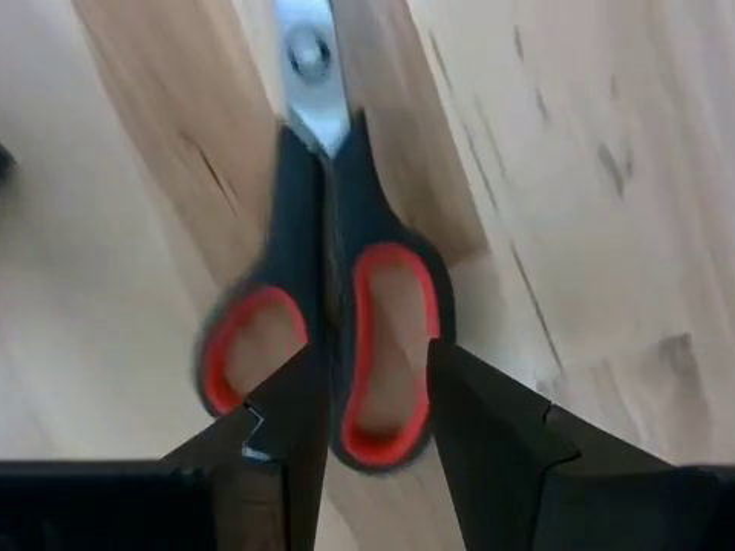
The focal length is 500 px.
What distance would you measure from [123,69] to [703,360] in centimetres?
18.4

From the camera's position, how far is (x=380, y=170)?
0.139m

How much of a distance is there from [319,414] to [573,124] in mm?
104

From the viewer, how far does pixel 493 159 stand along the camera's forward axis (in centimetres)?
13.7

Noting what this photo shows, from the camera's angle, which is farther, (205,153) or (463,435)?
(205,153)

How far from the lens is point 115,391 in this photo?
154 mm

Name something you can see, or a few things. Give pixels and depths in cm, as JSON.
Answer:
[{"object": "red-and-black-handled scissors", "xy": [340, 331], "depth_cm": 13.9}]

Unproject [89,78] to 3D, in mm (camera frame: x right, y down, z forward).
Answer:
(-81, -57, 140)

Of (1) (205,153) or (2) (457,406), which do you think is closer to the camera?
(2) (457,406)

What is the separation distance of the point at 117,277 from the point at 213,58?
71 mm

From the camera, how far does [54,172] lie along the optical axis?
14.4 centimetres

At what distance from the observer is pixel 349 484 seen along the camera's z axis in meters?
0.154

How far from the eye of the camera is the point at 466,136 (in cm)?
13.7

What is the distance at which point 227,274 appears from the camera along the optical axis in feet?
0.480

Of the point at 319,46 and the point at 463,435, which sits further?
the point at 319,46

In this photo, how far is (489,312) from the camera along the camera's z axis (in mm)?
144

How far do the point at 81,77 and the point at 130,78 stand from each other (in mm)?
15

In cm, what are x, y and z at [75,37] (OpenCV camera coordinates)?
(-8.4, -6.9, 13.8)
